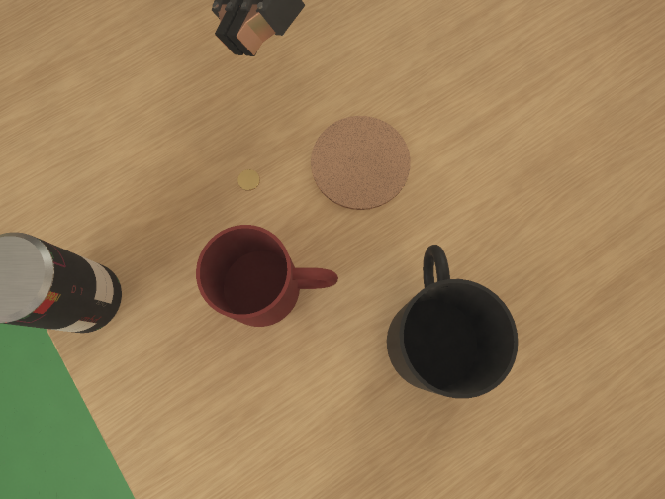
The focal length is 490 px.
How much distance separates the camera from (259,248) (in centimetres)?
46.0

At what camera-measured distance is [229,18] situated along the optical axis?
1.109 feet

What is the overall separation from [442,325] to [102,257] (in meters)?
0.331

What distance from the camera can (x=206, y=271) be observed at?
40.5cm

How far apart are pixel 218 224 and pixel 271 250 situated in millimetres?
64

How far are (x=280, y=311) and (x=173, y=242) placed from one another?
0.140 m

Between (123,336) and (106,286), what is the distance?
55 millimetres

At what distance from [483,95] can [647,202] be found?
0.192 meters

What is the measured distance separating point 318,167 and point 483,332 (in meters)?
0.220

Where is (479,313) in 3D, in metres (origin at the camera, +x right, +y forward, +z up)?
(0.124, 0.416, -0.054)

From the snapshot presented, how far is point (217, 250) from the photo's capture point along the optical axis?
413 mm

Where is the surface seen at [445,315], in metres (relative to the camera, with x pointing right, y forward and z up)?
(0.105, 0.456, -0.061)

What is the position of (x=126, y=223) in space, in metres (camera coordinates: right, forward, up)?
(-0.203, 0.486, 0.026)

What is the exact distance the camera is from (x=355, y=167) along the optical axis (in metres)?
0.491

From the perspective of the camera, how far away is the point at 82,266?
1.319 feet

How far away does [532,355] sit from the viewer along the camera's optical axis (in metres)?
0.450

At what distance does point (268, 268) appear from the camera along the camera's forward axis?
46.9cm

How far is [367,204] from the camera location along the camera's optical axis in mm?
482

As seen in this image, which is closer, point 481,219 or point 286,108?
point 481,219
